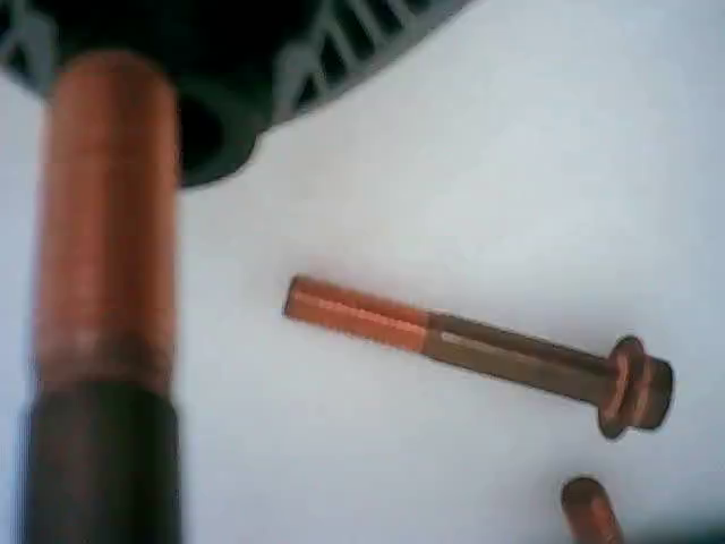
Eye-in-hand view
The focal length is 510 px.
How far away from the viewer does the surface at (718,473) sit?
200 millimetres
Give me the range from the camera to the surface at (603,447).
199 millimetres
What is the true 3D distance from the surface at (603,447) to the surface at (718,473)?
49 millimetres
